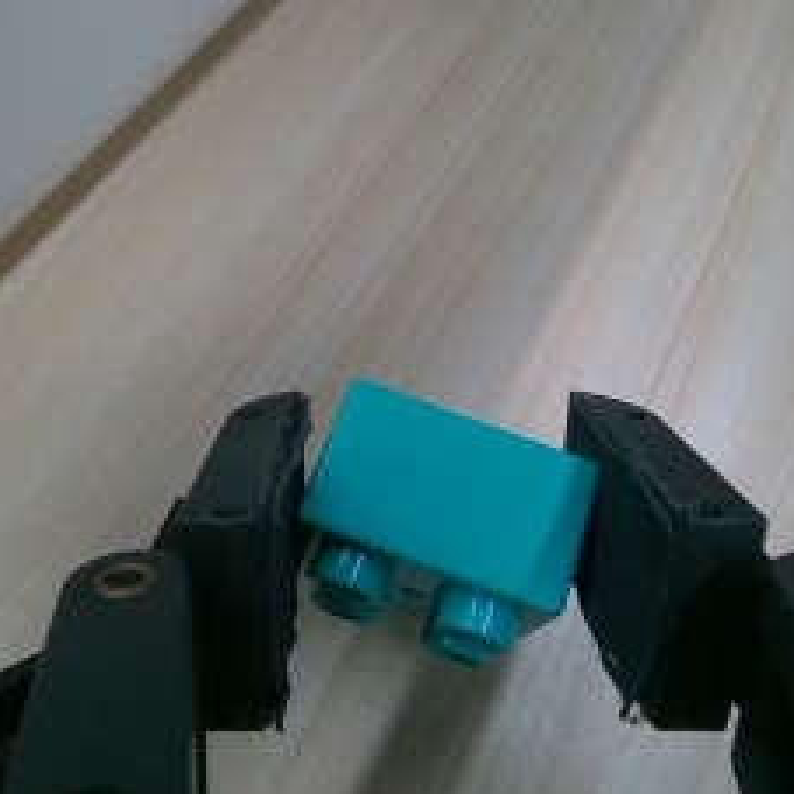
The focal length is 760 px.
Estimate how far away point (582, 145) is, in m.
0.169
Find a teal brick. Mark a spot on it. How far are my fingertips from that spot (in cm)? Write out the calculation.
Where the fingertips would meet: at (438, 470), depth ≈ 11.4 cm
Teal brick: at (445, 508), depth ≈ 8.7 cm
Ahead = object depth - fingertip depth = 8.7 - 11.4 = -2.7 cm
Right of the fingertips ≈ -0.1 cm
Down from the fingertips ≈ 0.3 cm
Straight-line distance = sqrt(ahead^2 + right^2 + down^2) = sqrt((-2.7)^2 + (-0.1)^2 + 0.3^2) = 2.7 cm
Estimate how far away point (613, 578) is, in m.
0.083
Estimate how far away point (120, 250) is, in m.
0.147
